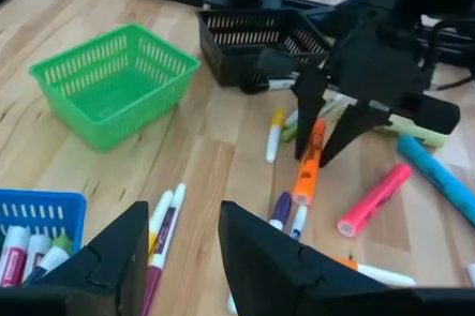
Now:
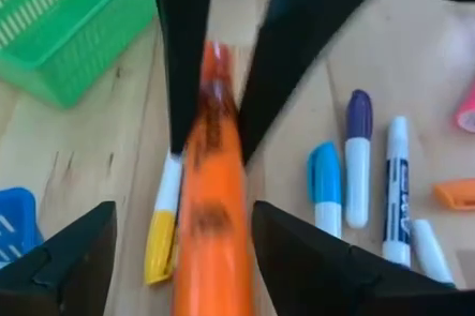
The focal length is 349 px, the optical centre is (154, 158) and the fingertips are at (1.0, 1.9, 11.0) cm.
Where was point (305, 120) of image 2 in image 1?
[250, 202]
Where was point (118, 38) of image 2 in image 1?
[147, 116]
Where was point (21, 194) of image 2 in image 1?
[80, 198]
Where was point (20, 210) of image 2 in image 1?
[77, 207]
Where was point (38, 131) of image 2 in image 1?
[78, 160]
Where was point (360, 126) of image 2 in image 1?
[280, 214]
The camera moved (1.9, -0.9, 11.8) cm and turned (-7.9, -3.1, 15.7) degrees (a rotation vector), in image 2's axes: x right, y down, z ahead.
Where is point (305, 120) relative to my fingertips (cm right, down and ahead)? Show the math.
Same point in image 1: (250, 202)
Lens distortion: small
With the camera's turn undone = (250, 202) rotated by (7.9, 3.1, -15.7) degrees = (272, 124)
Shift in x = 272 - 305 = -33 px
Pixels from centre = 272 - 154 = 118 px
Depth = (focal length * move right - pixels from centre * move ahead) / shift = (349 * 1.9 - 118 * 11.8) / (-33) = (663.1 - 1392.4) / (-33) = -729.3 / (-33) = 22.1 cm
Right of the camera = (x - centre x) * depth / focal length = (305 - 154) * 22.1 / 349 = 9.6 cm
Down from the camera = (y - centre y) * depth / focal length = (120 - 158) * 22.1 / 349 = -2.4 cm
From the fingertips = (right, down, depth) - fingertips = (9.6, -2.4, 22.1) - (1.0, 1.9, 11.0) = (8.6, -4.3, 11.1) cm
Is that point where the fingertips would close? no
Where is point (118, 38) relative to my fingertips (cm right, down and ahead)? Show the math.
Same point in image 1: (147, 116)
Lens distortion: small
With the camera's turn undone = (147, 116) rotated by (7.9, 3.1, -15.7) degrees = (148, 68)
Shift in x = 148 - 118 = 30 px
Pixels from centre = 148 - 154 = -6 px
Depth = (focal length * move right - pixels from centre * move ahead) / shift = (349 * 1.9 - (-6) * 11.8) / 30 = (663.1 - (-70.8)) / 30 = 733.9 / 30 = 24.5 cm
Right of the camera = (x - centre x) * depth / focal length = (118 - 154) * 24.5 / 349 = -2.5 cm
Down from the camera = (y - centre y) * depth / focal length = (38 - 158) * 24.5 / 349 = -8.4 cm
From the fingertips = (right, down, depth) - fingertips = (-2.5, -8.4, 24.5) - (1.0, 1.9, 11.0) = (-3.5, -10.3, 13.5) cm
Is that point where the fingertips would close? no
